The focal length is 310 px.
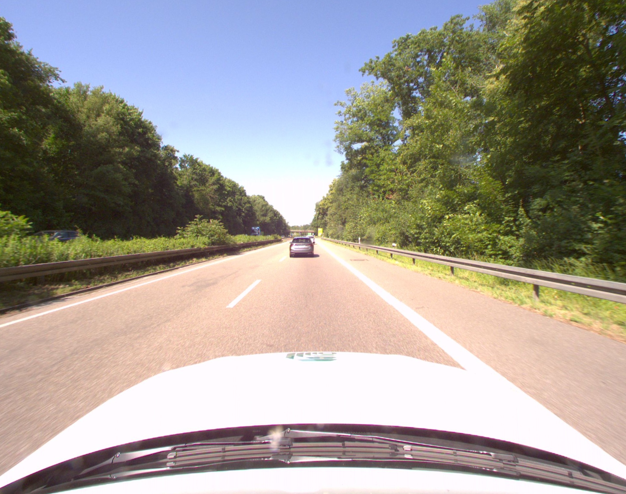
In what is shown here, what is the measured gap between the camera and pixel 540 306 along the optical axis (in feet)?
21.0

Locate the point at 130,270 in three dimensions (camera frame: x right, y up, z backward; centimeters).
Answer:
(-748, -95, -1265)

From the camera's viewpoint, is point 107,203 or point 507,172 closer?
point 507,172

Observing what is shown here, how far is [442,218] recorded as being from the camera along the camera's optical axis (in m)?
15.0

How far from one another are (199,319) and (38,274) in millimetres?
5325

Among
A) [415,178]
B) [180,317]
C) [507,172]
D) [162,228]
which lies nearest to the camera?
[180,317]

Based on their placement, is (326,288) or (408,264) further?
(408,264)

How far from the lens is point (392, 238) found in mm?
24453

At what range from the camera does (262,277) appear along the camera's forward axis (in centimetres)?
1161

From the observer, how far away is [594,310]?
604 cm

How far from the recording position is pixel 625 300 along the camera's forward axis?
4888mm

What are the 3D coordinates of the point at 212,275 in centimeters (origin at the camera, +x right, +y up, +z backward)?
(-394, -109, -1225)

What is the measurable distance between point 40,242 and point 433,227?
14.8 meters

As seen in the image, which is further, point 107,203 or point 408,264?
point 107,203

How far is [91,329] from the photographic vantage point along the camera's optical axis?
5202mm

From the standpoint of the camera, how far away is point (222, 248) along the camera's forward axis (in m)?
24.7

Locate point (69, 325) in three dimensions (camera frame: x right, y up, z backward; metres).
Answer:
(-4.28, -1.35, -5.45)

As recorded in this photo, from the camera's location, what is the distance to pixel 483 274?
10338 millimetres

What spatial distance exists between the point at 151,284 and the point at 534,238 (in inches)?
467

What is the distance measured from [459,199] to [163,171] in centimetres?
4882

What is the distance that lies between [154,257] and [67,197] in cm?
2416

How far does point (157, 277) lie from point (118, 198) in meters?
29.0

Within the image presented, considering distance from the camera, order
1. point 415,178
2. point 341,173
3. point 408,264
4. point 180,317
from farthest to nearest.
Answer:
point 341,173
point 415,178
point 408,264
point 180,317
